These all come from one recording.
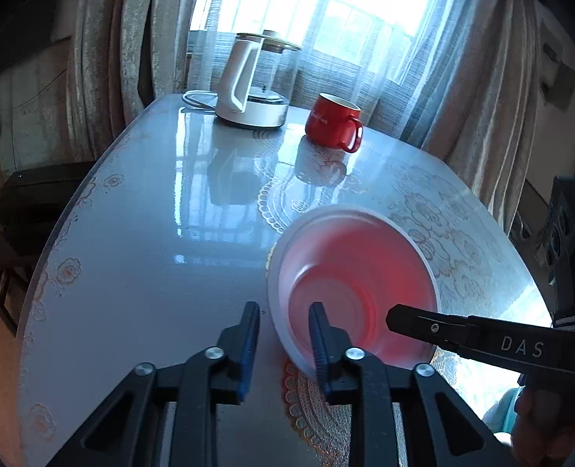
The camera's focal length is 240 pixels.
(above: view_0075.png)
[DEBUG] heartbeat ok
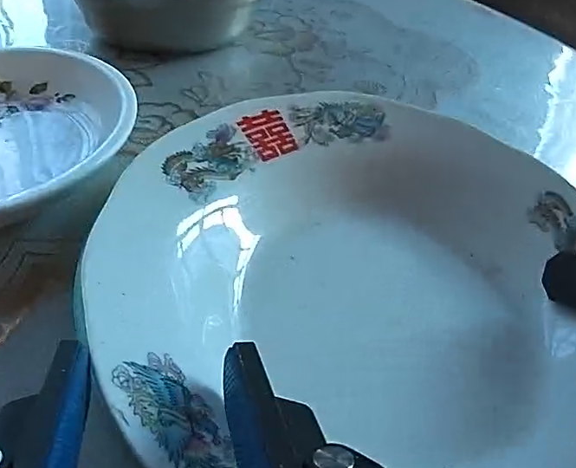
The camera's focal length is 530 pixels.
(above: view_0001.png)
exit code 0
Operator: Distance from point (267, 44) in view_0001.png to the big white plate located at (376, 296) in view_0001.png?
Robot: They're about 9.6 inches apart.
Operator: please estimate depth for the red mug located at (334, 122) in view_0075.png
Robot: Around 14.3 inches.
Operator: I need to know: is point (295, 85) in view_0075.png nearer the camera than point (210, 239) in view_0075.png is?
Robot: No.
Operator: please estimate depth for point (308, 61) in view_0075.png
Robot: 27.9 inches or so.
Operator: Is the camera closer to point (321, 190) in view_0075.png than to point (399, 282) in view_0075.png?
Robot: No.
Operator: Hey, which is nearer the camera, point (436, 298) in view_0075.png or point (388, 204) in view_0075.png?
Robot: I'd say point (436, 298) in view_0075.png.
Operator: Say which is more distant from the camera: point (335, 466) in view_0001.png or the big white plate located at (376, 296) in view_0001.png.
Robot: The big white plate located at (376, 296) in view_0001.png.
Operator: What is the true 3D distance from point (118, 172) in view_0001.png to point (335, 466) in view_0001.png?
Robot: Around 7.4 inches.
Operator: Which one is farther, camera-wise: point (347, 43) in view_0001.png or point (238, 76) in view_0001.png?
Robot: The more distant is point (347, 43) in view_0001.png.
